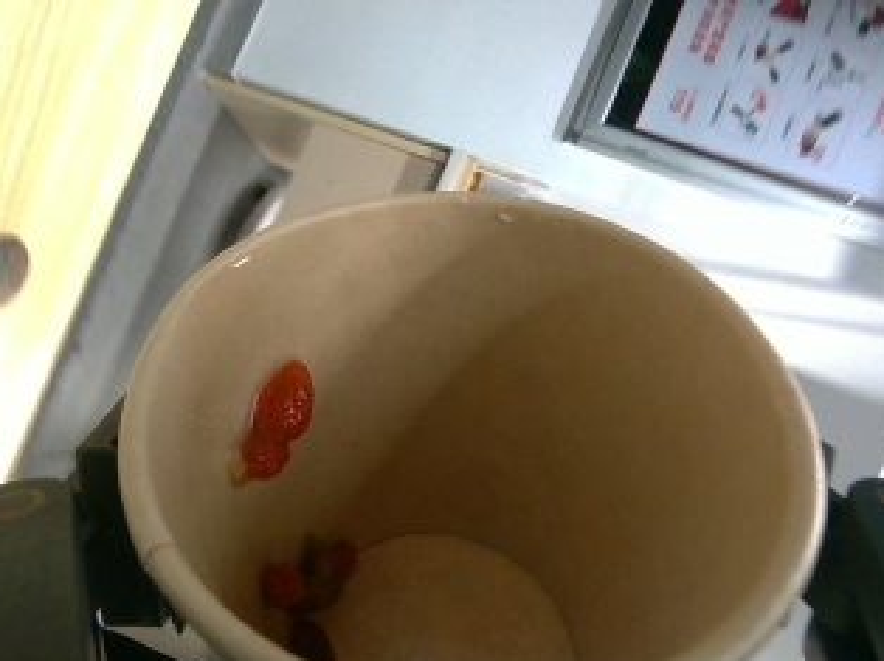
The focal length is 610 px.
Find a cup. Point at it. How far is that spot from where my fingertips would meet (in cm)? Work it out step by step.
Where the fingertips would meet: pixel (418, 373), depth ~ 11.2 cm
Cup: pixel (556, 459), depth ~ 13.1 cm
Ahead = object depth - fingertip depth = 13.1 - 11.2 = 1.9 cm
Right of the fingertips ~ 3.1 cm
Down from the fingertips ~ 2.0 cm
Distance = sqrt(ahead**2 + right**2 + down**2) = sqrt(1.9**2 + 3.1**2 + 2.0**2) = 4.1 cm
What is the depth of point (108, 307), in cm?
151.9
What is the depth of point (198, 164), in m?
1.663
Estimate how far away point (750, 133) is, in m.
1.322
